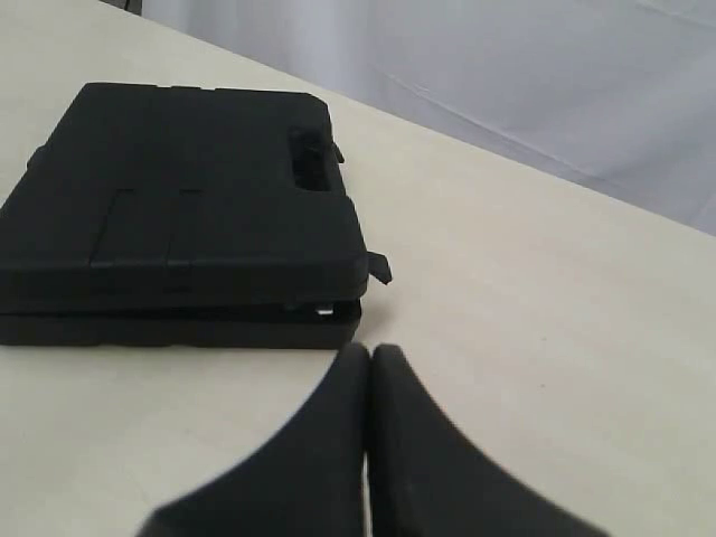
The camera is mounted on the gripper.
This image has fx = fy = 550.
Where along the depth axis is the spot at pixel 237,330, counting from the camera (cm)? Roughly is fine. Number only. 32
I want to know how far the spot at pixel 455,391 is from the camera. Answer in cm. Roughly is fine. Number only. 33
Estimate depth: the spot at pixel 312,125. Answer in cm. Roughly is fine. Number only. 44
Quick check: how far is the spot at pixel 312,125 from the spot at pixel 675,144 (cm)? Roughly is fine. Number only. 55
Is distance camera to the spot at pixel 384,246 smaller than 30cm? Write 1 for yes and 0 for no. 0
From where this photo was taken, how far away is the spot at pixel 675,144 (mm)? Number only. 746
